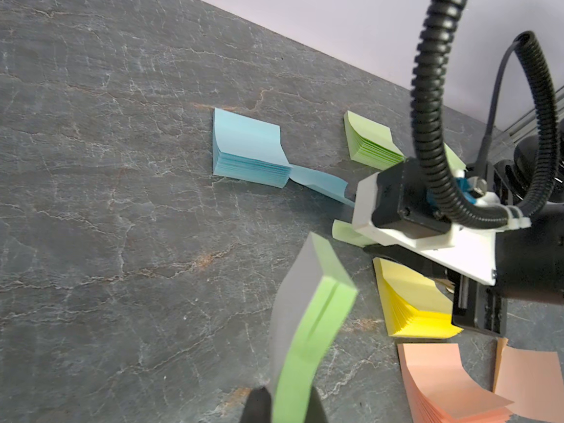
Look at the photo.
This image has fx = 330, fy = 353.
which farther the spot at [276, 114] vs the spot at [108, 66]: the spot at [276, 114]
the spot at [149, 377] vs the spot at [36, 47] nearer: the spot at [149, 377]
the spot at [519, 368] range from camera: 36.3 cm
